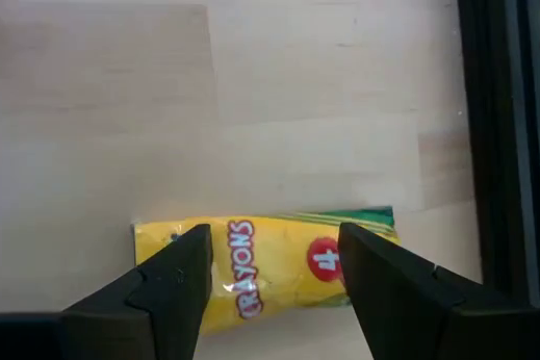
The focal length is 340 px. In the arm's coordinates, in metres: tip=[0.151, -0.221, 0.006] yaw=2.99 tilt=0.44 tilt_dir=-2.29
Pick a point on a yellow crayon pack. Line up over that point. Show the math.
Yellow crayon pack: pixel (267, 273)
Where the gripper would land: (276, 239)
Offset right in the image ≈ -0.003 m
Offset up in the image ≈ -0.011 m
Image right, in the arm's axes = (cos(yaw), sin(yaw)) = (cos(2.99), sin(2.99)) = (-0.989, 0.151)
Image up, in the arm's axes = (-sin(yaw), cos(yaw)) = (-0.151, -0.989)
Move = offset right × image right + offset up × image up = -0.003 × (-0.989, 0.151) + (-0.011) × (-0.151, -0.989) = (0.005, 0.010) m
New position = tip + move = (0.151, -0.221) + (0.005, 0.010) = (0.156, -0.211) m
Length of the move = √(0.005² + 0.010²) = 0.011 m
Lined up before moving (within 0.02 m)? 0.011 < 0.02, so yes
